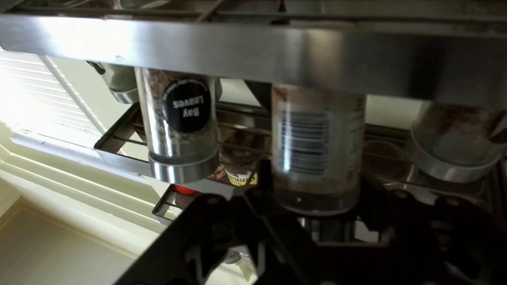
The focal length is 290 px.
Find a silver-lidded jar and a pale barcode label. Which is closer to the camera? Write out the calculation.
Silver-lidded jar: pixel (455, 139), depth ≈ 14.2 cm
Pale barcode label: pixel (319, 143), depth ≈ 11.8 cm
Comparison: 11.8 < 14.2
Closer to the camera: pale barcode label
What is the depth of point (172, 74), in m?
0.145
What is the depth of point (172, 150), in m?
0.161
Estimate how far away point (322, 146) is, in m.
0.119
